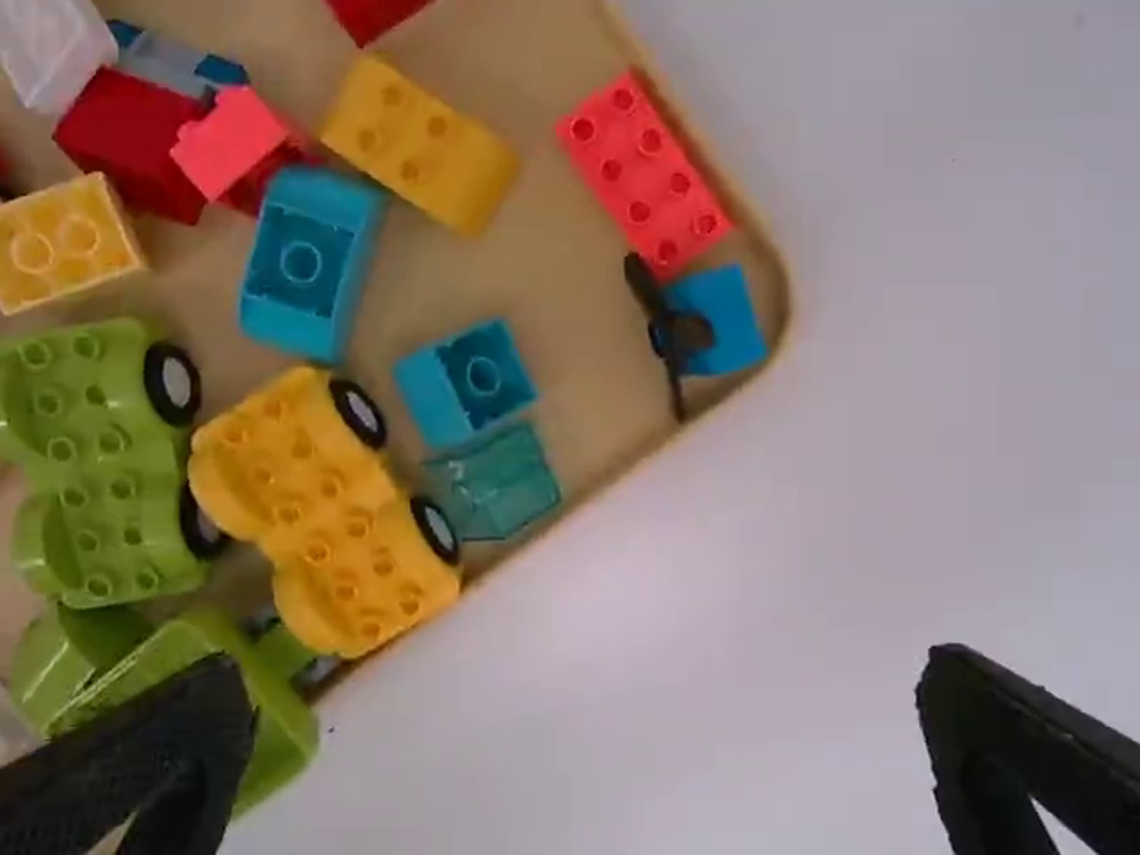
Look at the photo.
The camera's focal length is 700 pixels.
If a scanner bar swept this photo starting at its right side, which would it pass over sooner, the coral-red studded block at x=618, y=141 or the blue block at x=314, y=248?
the coral-red studded block
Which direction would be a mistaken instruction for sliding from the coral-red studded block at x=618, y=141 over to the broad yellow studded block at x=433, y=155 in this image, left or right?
right
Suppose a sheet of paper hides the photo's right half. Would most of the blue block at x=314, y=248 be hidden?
no
